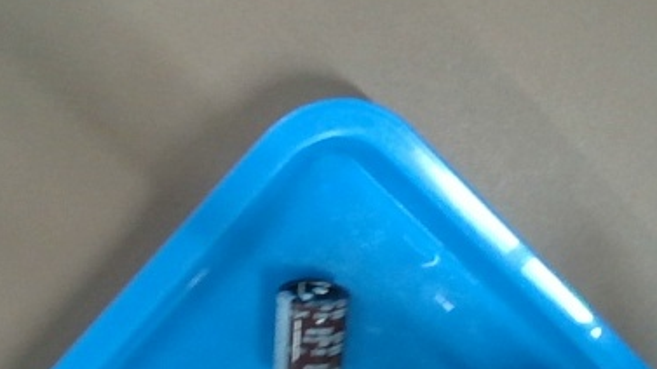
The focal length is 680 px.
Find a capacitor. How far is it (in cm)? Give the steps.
Pixel: (311, 340)
Edges: (273, 339), (343, 343)
Size in the image = √((343 - 273)² + (343 - 339)²) = 70 px
Actual size ≈ 2.9 cm
Distance = focal length × actual size / size in the image = 680 × 2.9 / 70 = 28.2 cm
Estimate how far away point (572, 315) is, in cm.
27.4
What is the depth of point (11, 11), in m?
0.25
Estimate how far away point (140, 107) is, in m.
0.27
